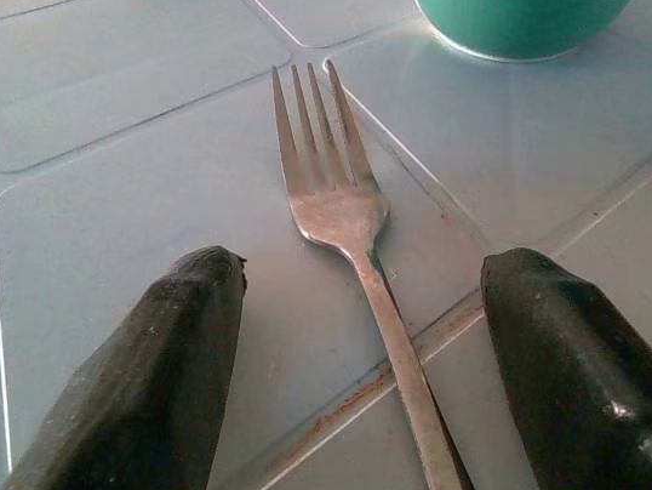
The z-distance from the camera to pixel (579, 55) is 16.4 centimetres.
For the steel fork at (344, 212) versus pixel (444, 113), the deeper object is pixel (444, 113).
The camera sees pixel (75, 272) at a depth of 11.7 centimetres.
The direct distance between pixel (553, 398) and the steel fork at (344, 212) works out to 6.6 centimetres.
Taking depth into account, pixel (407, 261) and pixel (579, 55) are 11.0 centimetres apart.
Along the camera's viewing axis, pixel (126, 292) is 11.2 centimetres out.
